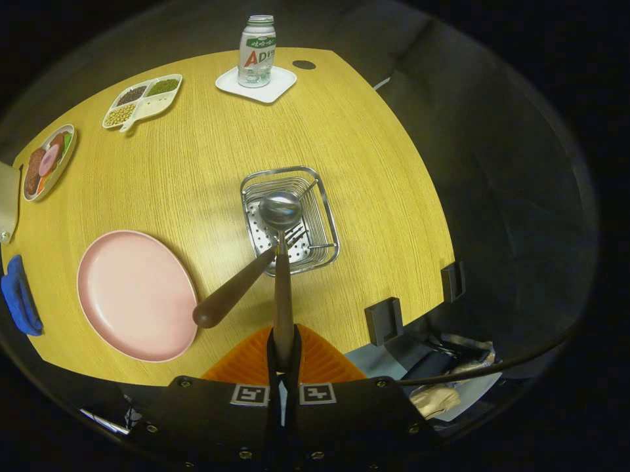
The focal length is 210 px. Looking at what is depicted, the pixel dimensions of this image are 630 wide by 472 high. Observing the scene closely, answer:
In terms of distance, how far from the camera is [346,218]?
323 millimetres

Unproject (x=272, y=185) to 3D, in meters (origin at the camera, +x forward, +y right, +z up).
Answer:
(0.273, -0.055, 0.078)

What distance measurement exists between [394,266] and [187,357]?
14.41 inches

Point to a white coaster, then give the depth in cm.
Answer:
(256, 87), 30.7 cm

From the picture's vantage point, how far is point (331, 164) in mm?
332

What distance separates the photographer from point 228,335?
0.794 ft

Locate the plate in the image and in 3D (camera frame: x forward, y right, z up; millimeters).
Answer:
(134, 294), at (200, -246, -94)

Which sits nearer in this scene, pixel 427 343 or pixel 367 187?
pixel 367 187

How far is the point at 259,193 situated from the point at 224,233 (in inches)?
3.10

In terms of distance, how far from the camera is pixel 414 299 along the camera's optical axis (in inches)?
13.45

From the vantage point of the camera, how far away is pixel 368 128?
14.85 inches

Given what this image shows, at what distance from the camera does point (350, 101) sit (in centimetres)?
38.0

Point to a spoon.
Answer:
(281, 216)

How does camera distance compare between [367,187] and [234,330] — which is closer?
[234,330]

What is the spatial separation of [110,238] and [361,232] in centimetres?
37.6

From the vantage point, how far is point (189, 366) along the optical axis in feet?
0.687

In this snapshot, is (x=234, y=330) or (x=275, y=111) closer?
(x=234, y=330)

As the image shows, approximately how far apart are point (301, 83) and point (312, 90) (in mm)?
37

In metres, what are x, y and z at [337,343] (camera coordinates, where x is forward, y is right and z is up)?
(0.285, 0.040, -0.188)

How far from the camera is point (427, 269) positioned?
36.2 centimetres

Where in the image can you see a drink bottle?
(258,49)

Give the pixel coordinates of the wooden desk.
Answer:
(203,150)

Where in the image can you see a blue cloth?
[19, 294]
